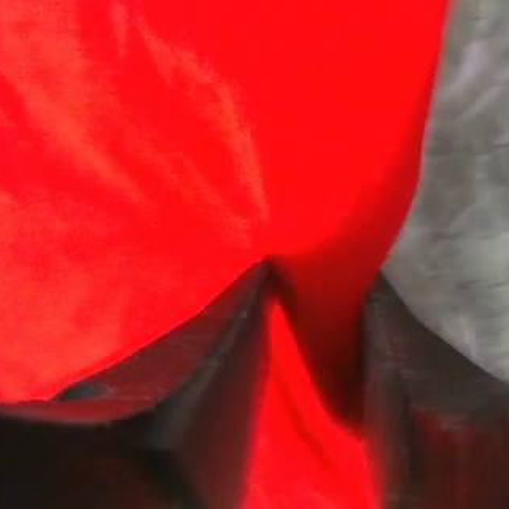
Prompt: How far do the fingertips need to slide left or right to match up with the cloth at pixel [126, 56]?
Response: left: 0.046m

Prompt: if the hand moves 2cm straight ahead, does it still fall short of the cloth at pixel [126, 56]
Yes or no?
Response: yes

